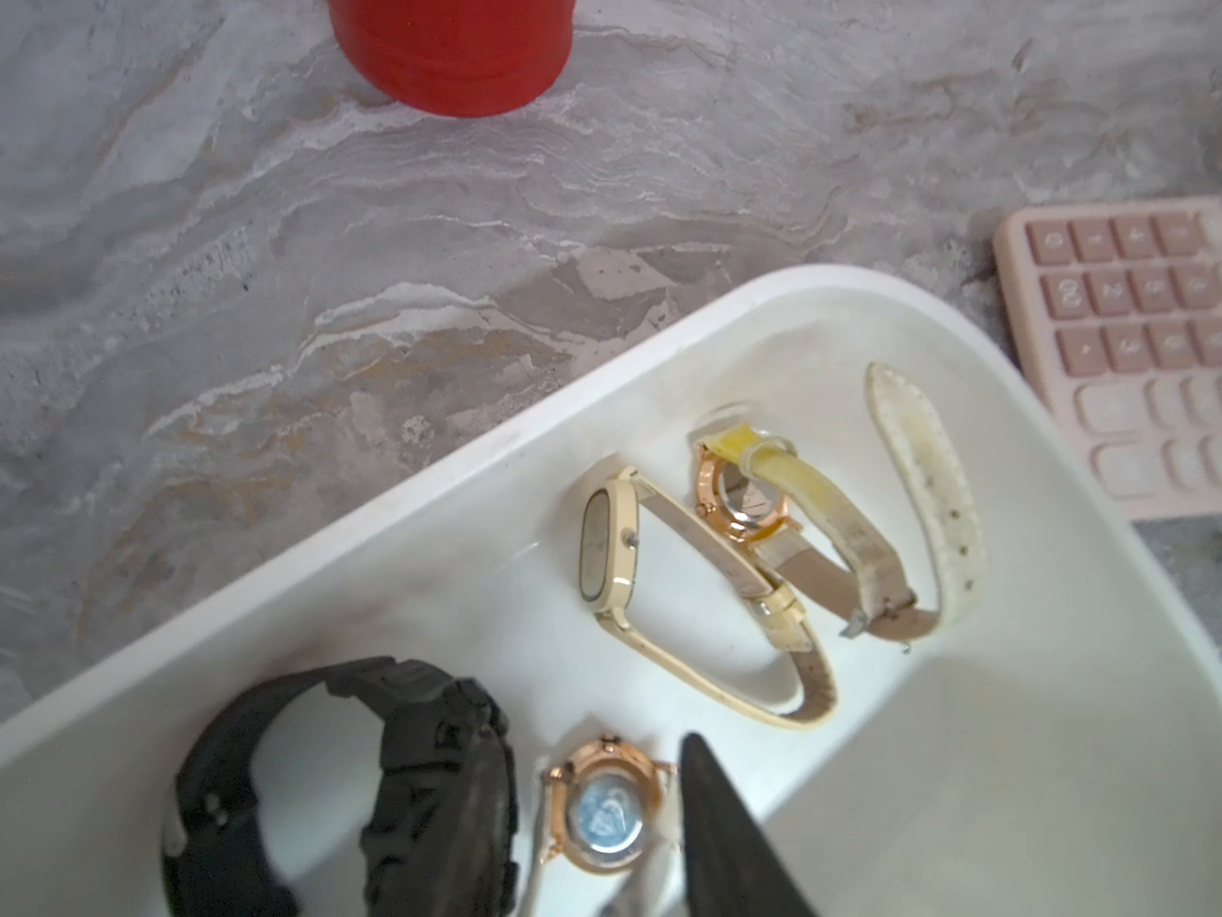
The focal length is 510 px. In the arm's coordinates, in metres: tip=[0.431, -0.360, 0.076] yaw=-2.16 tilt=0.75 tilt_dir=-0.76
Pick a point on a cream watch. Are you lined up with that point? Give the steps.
Cream watch: pixel (609, 549)
Where the gripper would land if it went straight down: (563, 714)
Offset right in the image ≈ 0.008 m
Offset up in the image ≈ 0.039 m
Image right, in the arm's axes = (cos(yaw), sin(yaw)) = (cos(-2.16), sin(-2.16)) = (-0.556, -0.831)
Image up, in the arm's axes = (-sin(yaw), cos(yaw)) = (0.831, -0.556)
Move = offset right × image right + offset up × image up = 0.008 × (-0.556, -0.831) + 0.039 × (0.831, -0.556) = (0.028, -0.028) m
New position = tip + move = (0.431, -0.360) + (0.028, -0.028) = (0.459, -0.388) m
Length of the move = √(0.028² + (-0.028)²) = 0.040 m
Lined up (within 0.02 m)? 0.040 ≥ 0.02, so no
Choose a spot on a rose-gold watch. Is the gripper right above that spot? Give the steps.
Rose-gold watch: pixel (605, 818)
Where the gripper would land if it went straight down: (563, 714)
Offset right in the image ≈ 0.011 m
Offset up in the image ≈ -0.024 m
Image right, in the arm's axes = (cos(yaw), sin(yaw)) = (cos(-2.16), sin(-2.16)) = (-0.556, -0.831)
Image up, in the arm's axes = (-sin(yaw), cos(yaw)) = (0.831, -0.556)
Move = offset right × image right + offset up × image up = 0.011 × (-0.556, -0.831) + (-0.024) × (0.831, -0.556) = (-0.026, 0.004) m
New position = tip + move = (0.431, -0.360) + (-0.026, 0.004) = (0.405, -0.356) m
Length of the move = √((-0.026)² + 0.004²) = 0.026 m
Lined up (within 0.02 m)? 0.026 ≥ 0.02, so no
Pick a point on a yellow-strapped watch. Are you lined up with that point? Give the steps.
Yellow-strapped watch: pixel (743, 501)
Where the gripper would land if it went straight down: (563, 714)
Offset right in the image ≈ 0.054 m
Offset up in the image ≈ 0.056 m
Image right, in the arm's axes = (cos(yaw), sin(yaw)) = (cos(-2.16), sin(-2.16)) = (-0.556, -0.831)
Image up, in the arm's axes = (-sin(yaw), cos(yaw)) = (0.831, -0.556)
Move = offset right × image right + offset up × image up = 0.054 × (-0.556, -0.831) + 0.056 × (0.831, -0.556) = (0.017, -0.076) m
New position = tip + move = (0.431, -0.360) + (0.017, -0.076) = (0.448, -0.436) m
Length of the move = √(0.017² + (-0.076)²) = 0.078 m
Lined up (within 0.02 m)? 0.078 ≥ 0.02, so no
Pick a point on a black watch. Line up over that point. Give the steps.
Black watch: pixel (347, 794)
Where the gripper would land if it went straight down: (563, 714)
Offset right in the image ≈ -0.055 m
Offset up in the image ≈ -0.016 m
Image right, in the arm's axes = (cos(yaw), sin(yaw)) = (cos(-2.16), sin(-2.16)) = (-0.556, -0.831)
Image up, in the arm's axes = (-sin(yaw), cos(yaw)) = (0.831, -0.556)
Move = offset right × image right + offset up × image up = -0.055 × (-0.556, -0.831) + (-0.016) × (0.831, -0.556) = (0.017, 0.055) m
New position = tip + move = (0.431, -0.360) + (0.017, 0.055) = (0.448, -0.305) m
Length of the move = √(0.017² + 0.055²) = 0.058 m
Lined up already (within 0.02 m)? 0.058 ≥ 0.02, so no
